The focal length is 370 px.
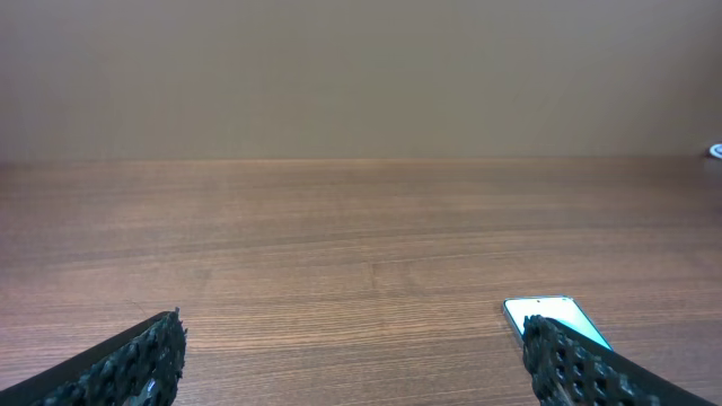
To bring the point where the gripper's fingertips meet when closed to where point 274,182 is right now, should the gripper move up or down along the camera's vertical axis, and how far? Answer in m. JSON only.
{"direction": "up", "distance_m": 0.067}

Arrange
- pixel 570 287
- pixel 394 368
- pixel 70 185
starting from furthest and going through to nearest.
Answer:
1. pixel 70 185
2. pixel 570 287
3. pixel 394 368

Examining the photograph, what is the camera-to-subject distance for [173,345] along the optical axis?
9.0 centimetres

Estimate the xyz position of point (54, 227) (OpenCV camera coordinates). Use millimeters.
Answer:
(-361, 27, 425)

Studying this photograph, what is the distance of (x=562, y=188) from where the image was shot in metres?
0.569

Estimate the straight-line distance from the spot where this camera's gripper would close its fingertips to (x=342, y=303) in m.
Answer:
0.251

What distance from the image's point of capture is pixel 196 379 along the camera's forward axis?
267mm

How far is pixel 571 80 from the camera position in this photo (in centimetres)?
61.5

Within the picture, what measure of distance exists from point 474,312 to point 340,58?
40.8 cm

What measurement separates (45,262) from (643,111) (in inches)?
36.24

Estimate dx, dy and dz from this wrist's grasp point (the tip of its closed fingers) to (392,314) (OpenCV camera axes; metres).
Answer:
(0.028, 0.066, 0.235)

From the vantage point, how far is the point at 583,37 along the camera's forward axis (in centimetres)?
58.0

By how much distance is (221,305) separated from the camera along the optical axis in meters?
0.331

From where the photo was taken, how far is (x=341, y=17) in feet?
1.711

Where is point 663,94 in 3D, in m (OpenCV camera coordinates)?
(0.544, -0.199, 0.651)

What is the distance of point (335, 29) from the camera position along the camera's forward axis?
52.8cm

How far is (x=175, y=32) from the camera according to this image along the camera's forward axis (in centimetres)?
50.4

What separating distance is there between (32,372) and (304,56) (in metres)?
0.467

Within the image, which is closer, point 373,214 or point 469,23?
point 373,214

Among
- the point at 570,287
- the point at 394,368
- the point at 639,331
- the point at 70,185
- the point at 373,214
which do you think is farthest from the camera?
the point at 70,185

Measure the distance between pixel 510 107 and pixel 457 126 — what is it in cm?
9.6

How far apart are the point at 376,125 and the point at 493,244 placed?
28.5 cm

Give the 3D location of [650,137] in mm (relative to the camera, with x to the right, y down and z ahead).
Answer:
(554, -129, 694)

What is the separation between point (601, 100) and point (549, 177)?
18.3 centimetres

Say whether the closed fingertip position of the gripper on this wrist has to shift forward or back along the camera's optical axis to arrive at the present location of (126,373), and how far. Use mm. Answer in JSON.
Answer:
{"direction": "back", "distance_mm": 22}

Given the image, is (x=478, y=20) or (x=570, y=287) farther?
(x=478, y=20)

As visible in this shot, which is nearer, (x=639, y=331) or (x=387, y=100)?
(x=639, y=331)
